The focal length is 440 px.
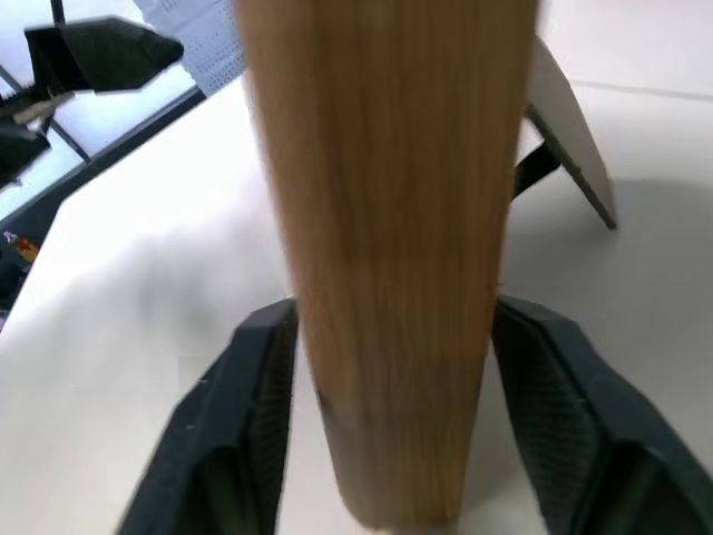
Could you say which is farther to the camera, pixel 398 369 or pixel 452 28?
pixel 398 369

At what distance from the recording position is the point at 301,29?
0.178 feet

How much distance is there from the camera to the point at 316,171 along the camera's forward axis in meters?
0.062

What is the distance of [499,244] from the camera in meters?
0.070

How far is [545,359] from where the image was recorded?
69mm

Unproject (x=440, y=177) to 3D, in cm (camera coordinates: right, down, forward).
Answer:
(1.3, -1.3, 6.2)

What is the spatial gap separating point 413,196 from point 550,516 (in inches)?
2.24

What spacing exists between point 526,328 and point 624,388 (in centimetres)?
1.7

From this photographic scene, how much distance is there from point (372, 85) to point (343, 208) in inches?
0.68

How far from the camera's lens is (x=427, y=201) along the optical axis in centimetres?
6.4

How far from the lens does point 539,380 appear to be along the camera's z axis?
0.233ft

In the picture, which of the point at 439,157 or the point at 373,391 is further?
the point at 373,391

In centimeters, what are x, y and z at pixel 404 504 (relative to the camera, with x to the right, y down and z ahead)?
(1.4, 6.1, 11.2)

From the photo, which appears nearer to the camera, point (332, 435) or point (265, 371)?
point (265, 371)

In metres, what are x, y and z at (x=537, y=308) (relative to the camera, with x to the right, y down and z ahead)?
(0.035, 0.008, 0.083)

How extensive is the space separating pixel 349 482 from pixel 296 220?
77 millimetres

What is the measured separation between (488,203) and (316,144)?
27mm

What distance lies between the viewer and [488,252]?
69 millimetres

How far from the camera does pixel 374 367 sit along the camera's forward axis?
8.1cm

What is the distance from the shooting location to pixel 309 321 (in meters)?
0.080

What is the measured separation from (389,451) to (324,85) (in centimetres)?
7.8
